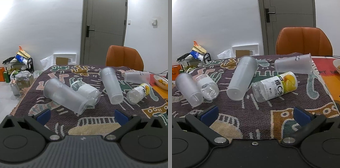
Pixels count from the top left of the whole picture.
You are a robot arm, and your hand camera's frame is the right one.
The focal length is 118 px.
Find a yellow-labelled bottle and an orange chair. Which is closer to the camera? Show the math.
Yellow-labelled bottle: at (275, 88), depth: about 32.1 cm
Orange chair: at (303, 42), depth: about 87.6 cm
Compare the depths: 32.1 < 87.6
Closer to the camera: yellow-labelled bottle
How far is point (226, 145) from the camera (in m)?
0.053
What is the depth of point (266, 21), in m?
1.674
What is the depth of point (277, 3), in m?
1.511
